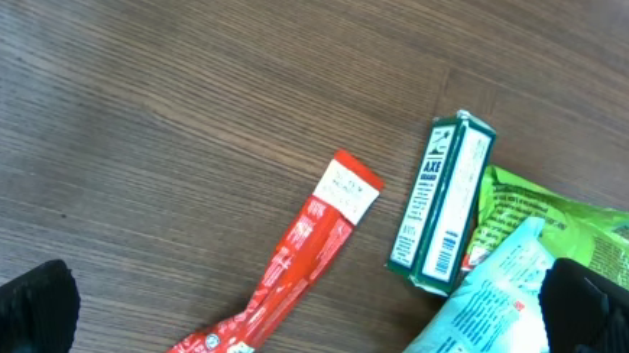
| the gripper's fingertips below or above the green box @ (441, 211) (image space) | below |
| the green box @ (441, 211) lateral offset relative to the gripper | 7.0 cm to the right |
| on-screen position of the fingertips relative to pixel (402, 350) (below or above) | above |
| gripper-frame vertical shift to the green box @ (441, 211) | 8.3 cm down |
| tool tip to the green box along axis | 13.4 cm |
